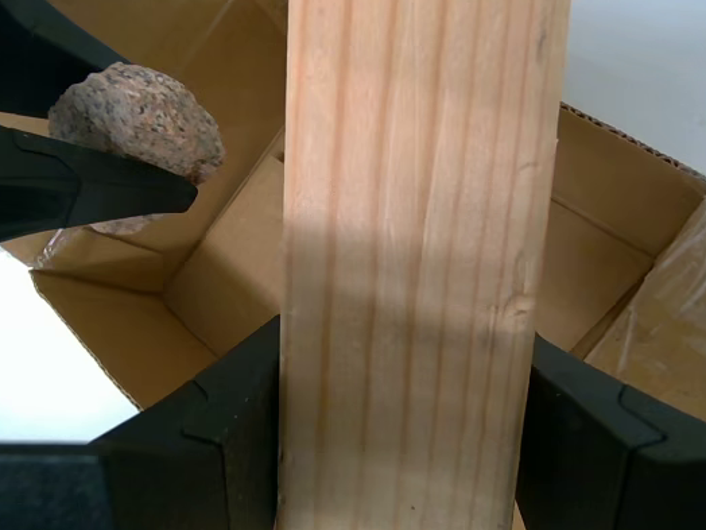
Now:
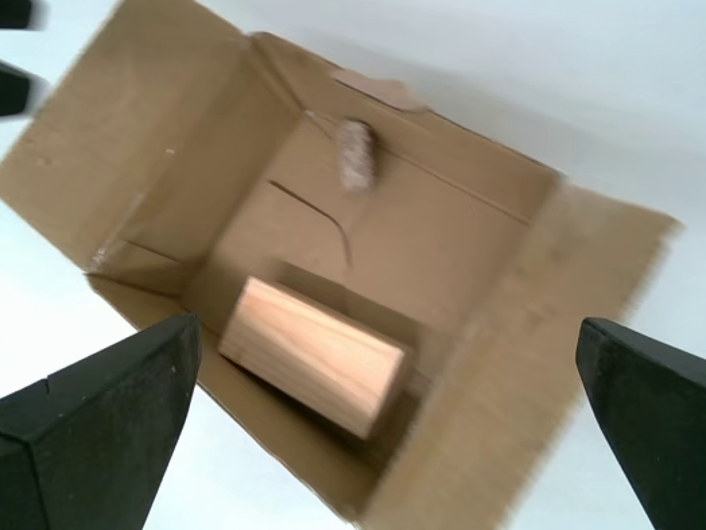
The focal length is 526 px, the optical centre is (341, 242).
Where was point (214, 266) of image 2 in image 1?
[204, 258]
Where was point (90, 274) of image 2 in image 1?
[37, 271]
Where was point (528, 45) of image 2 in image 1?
out of view
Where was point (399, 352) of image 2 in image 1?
hidden
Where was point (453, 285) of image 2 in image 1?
hidden
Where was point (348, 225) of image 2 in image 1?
hidden
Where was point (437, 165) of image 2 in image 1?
hidden
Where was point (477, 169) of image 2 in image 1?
[559, 161]
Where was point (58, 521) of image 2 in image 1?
on the gripper
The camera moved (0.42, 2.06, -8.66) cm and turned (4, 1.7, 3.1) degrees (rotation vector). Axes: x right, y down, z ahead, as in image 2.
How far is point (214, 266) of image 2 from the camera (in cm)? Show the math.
Same point in image 1: (204, 258)
Lens distortion: small
Corrected for the turn = (204, 258) rotated by (-4, -1.7, -3.1) degrees = (189, 303)
Parallax in y = 303 - 266 = 37 px
Pixels from centre = 303 - 242 = 61 px
Depth = (focal length · move down - pixels from centre · move ahead) / parallax = (526 · 2.06 - 61 · (-8.66)) / 37 = (1083.56 - (-528.26)) / 37 = 1611.82 / 37 = 43.6 cm
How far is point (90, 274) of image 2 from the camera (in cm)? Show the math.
Same point in image 1: (37, 271)
Lens distortion: small
Corrected for the turn = (37, 271) rotated by (-4, -1.7, -3.1) degrees = (17, 326)
Parallax in x = 17 - 90 = -73 px
Pixels from centre = 17 - 341 = -324 px
Depth = (focal length · move right - pixels from centre · move ahead) / parallax = (526 · 0.42 - (-324) · (-8.66)) / (-73) = (220.92 - 2805.84) / (-73) = -2584.92 / (-73) = 35.4 cm
